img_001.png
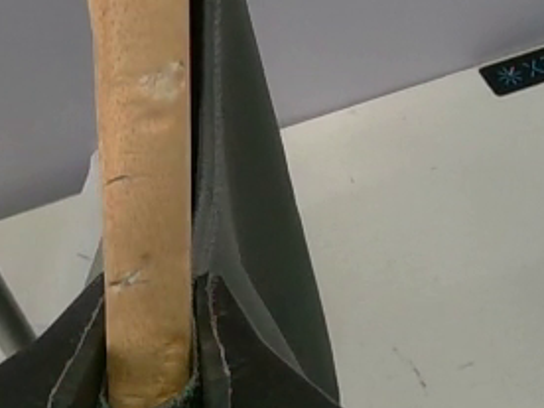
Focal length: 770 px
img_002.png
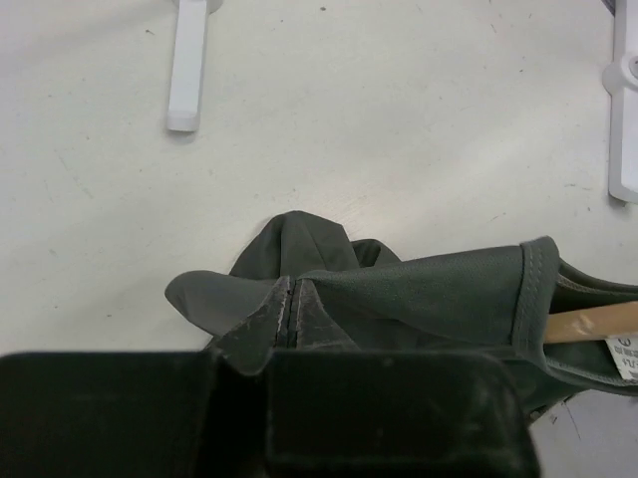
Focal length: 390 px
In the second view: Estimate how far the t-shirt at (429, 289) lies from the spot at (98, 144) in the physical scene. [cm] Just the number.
37.4
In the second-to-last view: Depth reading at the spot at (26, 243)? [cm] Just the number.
58.7
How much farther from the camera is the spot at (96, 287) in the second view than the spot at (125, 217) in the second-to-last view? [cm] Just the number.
26.8
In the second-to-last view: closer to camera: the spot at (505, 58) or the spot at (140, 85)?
spot at (140, 85)
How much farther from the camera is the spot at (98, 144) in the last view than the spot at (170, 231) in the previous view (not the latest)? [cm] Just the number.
29.6
